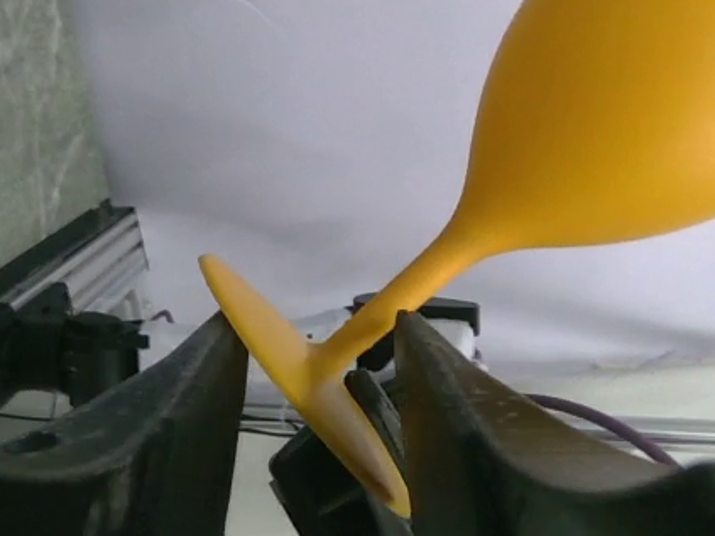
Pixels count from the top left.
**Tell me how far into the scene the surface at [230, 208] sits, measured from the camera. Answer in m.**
0.852 meters.

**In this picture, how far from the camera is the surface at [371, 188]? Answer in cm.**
82.2 centimeters.

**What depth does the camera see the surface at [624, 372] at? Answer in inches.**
36.7 inches.

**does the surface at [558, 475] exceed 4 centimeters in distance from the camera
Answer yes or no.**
Yes.

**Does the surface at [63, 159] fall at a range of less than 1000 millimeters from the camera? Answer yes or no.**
Yes.

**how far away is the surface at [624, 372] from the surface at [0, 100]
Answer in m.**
0.837 meters.

